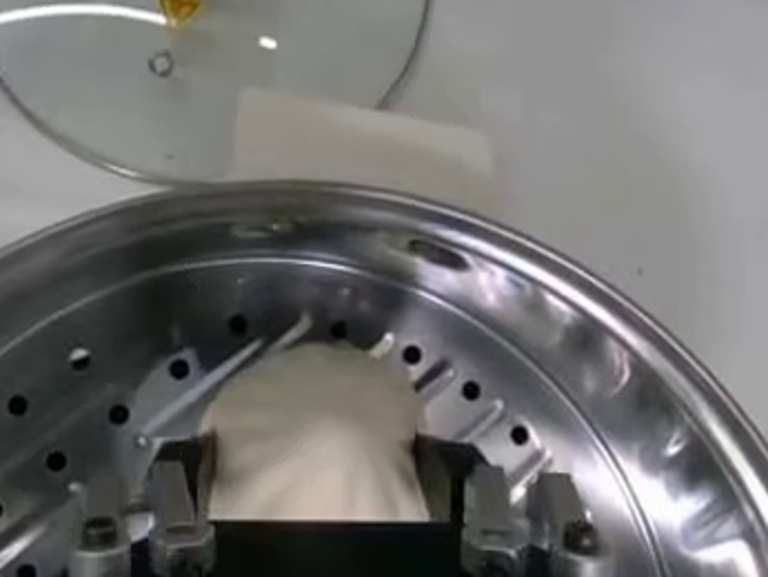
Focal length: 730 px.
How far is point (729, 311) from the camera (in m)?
0.437
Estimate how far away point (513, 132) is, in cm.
44.6
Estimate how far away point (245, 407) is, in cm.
23.6
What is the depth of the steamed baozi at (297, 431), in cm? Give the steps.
Real size: about 6.5 cm
Opposite edges: (214, 431), (416, 431)
Size in the image = 416 - 214 = 202 px
Distance = focal length * real size / size in the image = 730 * 6.5 / 202 = 23.5 cm
